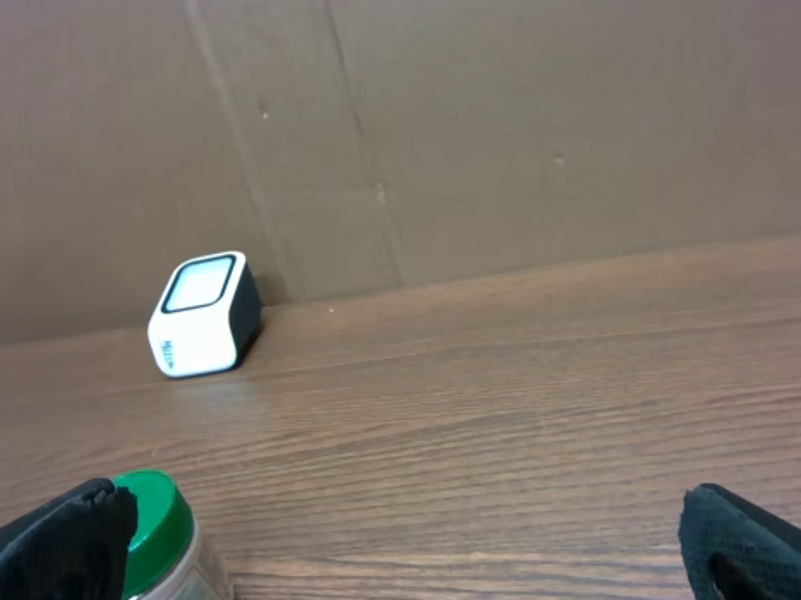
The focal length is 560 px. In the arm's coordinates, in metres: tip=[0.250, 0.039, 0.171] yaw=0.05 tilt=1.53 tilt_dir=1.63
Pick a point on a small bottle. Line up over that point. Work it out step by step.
Small bottle: at (175, 580)
Going straight down, the gripper lands: below the image
Gap right in the image ≈ -0.144 m
Gap up in the image ≈ 0.101 m
Image right, in the arm's axes = (cos(yaw), sin(yaw)) = (cos(0.05), sin(0.05)) = (0.999, 0.050)
Image up, in the arm's axes = (-sin(yaw), cos(yaw)) = (-0.050, 0.999)
Move = gap right × image right + gap up × image up = -0.144 × (0.999, 0.050) + 0.101 × (-0.050, 0.999) = (-0.149, 0.094) m
Target = tip + move = (0.250, 0.039) + (-0.149, 0.094) = (0.101, 0.133) m
Length of the move = √((-0.149)² + 0.094²) = 0.176 m
Lined up to begin with (within 0.02 m)? 0.176 ≥ 0.02, so no
